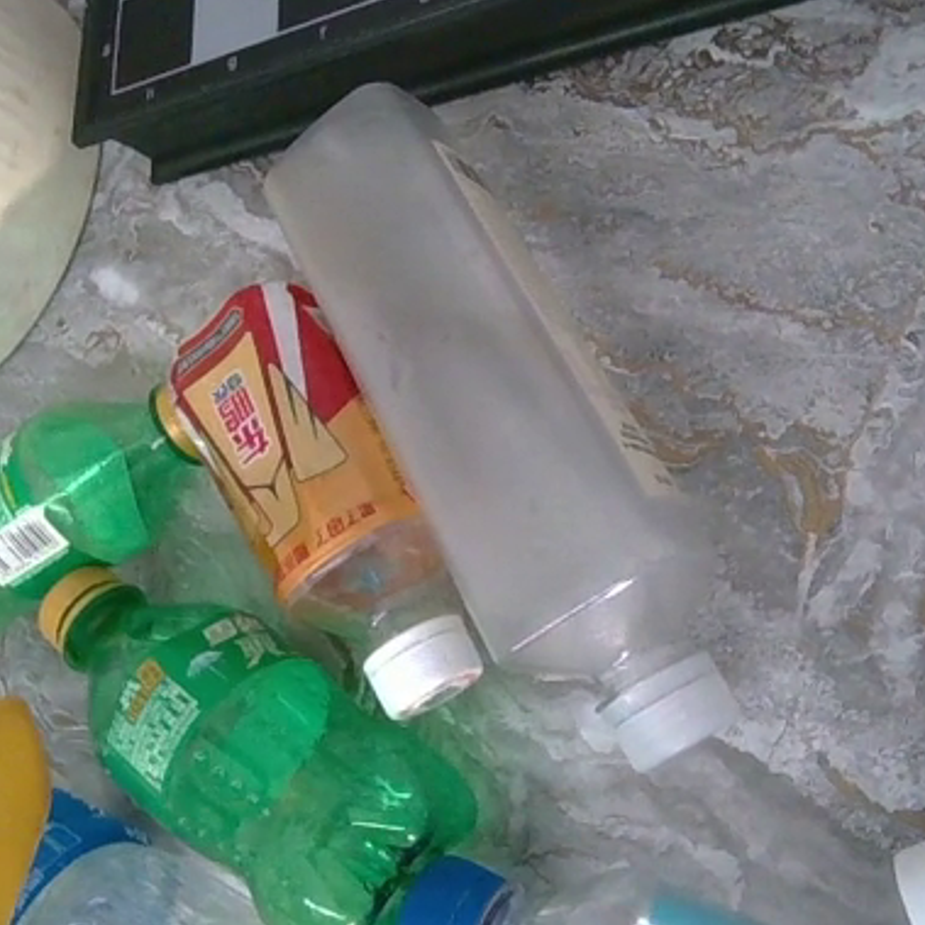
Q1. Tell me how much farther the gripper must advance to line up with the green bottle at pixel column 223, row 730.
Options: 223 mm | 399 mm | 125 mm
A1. 125 mm

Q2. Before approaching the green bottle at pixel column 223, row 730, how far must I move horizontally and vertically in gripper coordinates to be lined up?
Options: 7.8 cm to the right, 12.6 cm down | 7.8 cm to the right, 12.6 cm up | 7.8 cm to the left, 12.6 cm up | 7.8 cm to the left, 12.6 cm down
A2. 7.8 cm to the left, 12.6 cm down

